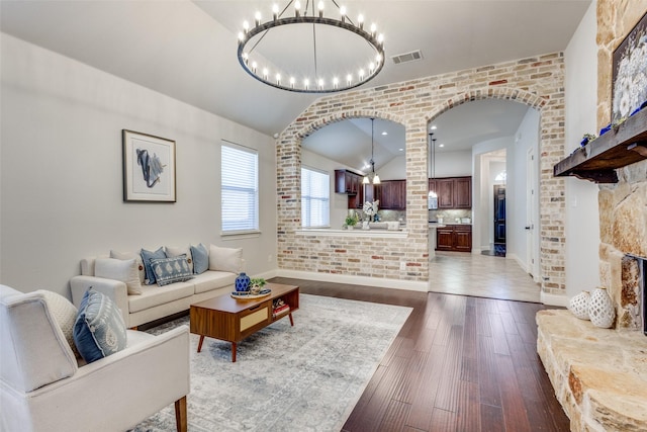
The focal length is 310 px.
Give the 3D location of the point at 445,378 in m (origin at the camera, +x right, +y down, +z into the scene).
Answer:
(0.93, 1.24, 2.36)

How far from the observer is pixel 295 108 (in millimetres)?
5754

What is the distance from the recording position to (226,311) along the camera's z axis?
2680mm

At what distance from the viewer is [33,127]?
2.96 meters

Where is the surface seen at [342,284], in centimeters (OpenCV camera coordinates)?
(33, 121, 545)

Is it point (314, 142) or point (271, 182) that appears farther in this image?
point (314, 142)

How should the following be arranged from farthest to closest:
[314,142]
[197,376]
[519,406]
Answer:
[314,142] → [197,376] → [519,406]

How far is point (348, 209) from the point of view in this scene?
10125 millimetres

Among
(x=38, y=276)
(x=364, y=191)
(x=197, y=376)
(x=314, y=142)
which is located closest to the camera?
(x=197, y=376)

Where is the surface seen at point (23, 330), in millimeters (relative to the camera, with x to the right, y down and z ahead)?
(-1166, 444, 1206)

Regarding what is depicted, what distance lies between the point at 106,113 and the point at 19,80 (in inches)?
29.7

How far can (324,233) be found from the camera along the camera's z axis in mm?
5836

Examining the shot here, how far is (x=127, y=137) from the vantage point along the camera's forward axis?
372cm

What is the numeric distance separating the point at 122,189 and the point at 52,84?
1.21m

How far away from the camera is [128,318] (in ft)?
9.95

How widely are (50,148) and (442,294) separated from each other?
519 centimetres

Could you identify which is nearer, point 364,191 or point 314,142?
point 314,142

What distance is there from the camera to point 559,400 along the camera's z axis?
2037 mm

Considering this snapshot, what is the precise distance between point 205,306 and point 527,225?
645cm

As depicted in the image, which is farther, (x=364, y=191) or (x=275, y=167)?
(x=364, y=191)

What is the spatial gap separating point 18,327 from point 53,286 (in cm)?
242

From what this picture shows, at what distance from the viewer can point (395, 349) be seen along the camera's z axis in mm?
2879

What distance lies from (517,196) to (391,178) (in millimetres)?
4556
